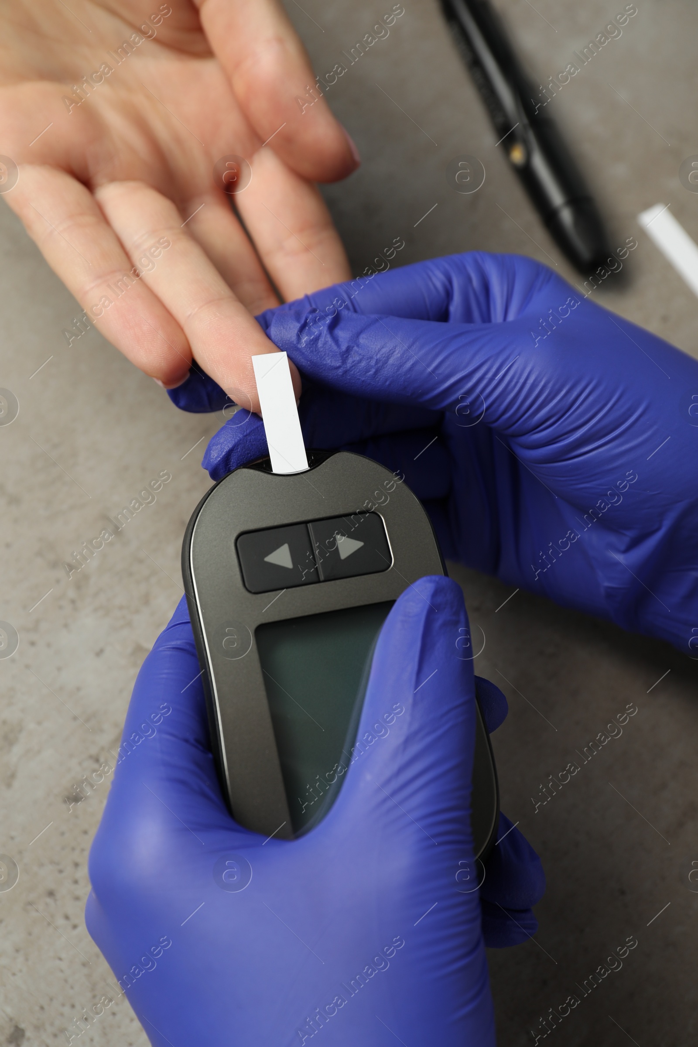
What's the spatial distance between the glucometer at column 303, row 625 and the gray metallic meter casing at column 258, row 608?
1. 2.3 centimeters 2. 1.1 centimeters 3. 9.9 centimeters 4. 4.7 centimeters
2.
What's the spatial distance between the glucose meter display screen at column 316, row 697 and pixel column 516, row 341?
1. 86.2 centimeters 2. 42.1 centimeters 3. 10.0 centimeters 4. 20.5 centimeters
3.
What's the spatial distance between the button panel at column 313, row 552 and pixel column 662, row 828?
1. 13.4 centimeters 2. 7.4 centimeters
1.
